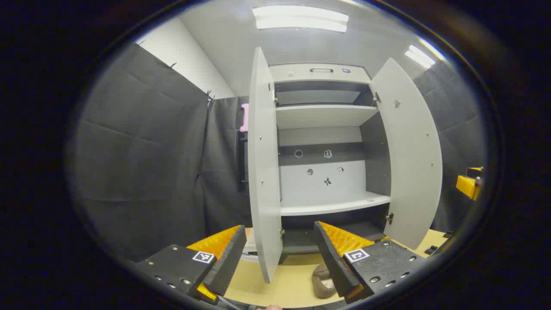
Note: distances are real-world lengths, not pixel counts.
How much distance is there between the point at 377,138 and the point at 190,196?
4.459 feet

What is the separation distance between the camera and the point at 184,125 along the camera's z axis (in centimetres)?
98.8

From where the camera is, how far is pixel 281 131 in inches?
32.65

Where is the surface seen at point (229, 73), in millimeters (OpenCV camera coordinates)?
(-973, -1997, 2292)

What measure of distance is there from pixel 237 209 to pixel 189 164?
604 millimetres

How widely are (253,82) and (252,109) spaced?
0.095 metres

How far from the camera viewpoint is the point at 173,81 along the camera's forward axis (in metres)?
0.779

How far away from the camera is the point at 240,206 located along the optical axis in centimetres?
109.4

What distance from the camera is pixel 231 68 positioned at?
2148 mm

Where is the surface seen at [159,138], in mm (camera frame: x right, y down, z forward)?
(-827, -144, 708)

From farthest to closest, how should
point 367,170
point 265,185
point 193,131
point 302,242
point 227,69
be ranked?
point 227,69 → point 193,131 → point 367,170 → point 302,242 → point 265,185

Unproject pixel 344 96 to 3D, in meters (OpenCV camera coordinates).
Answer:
(0.412, -0.408, 0.678)

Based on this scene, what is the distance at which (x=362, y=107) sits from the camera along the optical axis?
50.5 centimetres

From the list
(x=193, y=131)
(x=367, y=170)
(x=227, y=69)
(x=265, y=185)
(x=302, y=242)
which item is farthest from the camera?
(x=227, y=69)

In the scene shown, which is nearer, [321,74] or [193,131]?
[321,74]

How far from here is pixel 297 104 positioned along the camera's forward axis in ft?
2.729

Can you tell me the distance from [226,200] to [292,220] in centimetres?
65.7

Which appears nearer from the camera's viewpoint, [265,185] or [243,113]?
[265,185]

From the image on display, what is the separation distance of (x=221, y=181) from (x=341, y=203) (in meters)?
0.977

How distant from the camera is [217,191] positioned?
109.9 centimetres

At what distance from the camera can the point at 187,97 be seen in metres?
1.007

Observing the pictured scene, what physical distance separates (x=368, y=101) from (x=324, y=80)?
11.27 inches

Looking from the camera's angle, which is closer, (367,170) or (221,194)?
(367,170)
